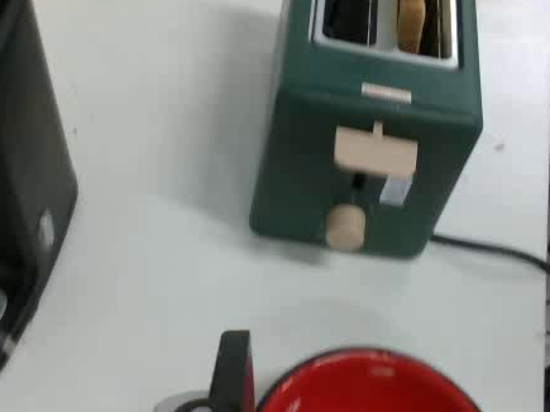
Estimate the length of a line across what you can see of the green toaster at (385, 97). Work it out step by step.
True span ≈ 12.6 cm
Endpoints: (273, 81), (482, 112)
Span in pixels = √((482 - 273)² + (112 - 81)²) = 211 px
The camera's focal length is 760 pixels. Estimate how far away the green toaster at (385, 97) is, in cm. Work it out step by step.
Depth = focal length · true span / span in pixels = 760 · 12.6 / 211 = 45.4 cm
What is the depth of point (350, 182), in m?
0.506
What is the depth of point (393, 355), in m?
0.497
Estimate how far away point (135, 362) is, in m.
0.509
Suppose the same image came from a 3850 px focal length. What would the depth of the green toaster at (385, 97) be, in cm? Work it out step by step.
Depth = focal length · true span / span in pixels = 3850 · 12.6 / 211 = 229.9 cm
